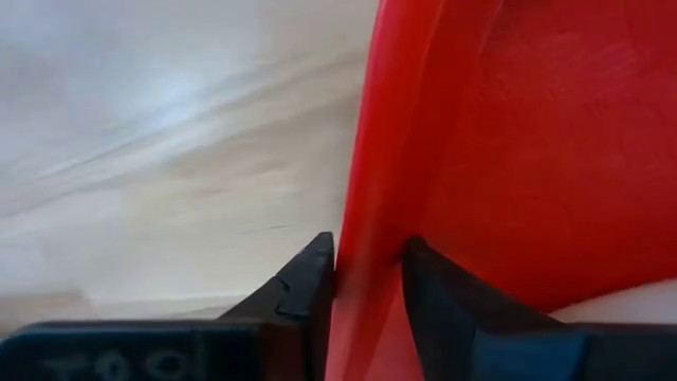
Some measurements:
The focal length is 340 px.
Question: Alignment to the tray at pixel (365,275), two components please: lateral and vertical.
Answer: 3 millimeters left, 4 millimeters down

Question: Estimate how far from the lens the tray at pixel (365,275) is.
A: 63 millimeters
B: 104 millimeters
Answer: B

